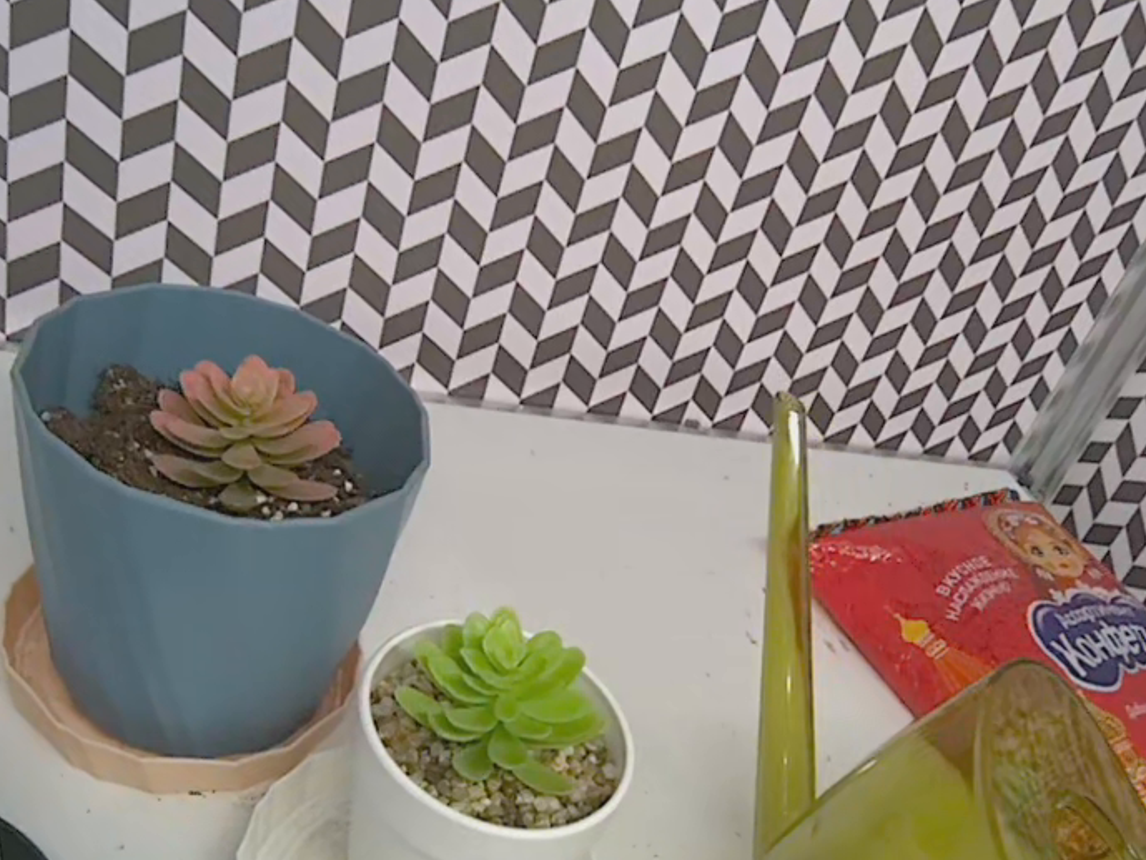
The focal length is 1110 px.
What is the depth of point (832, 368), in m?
0.81
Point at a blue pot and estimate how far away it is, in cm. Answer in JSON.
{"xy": [210, 611], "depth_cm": 37.5}
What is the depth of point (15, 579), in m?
0.45
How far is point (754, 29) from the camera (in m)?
0.64
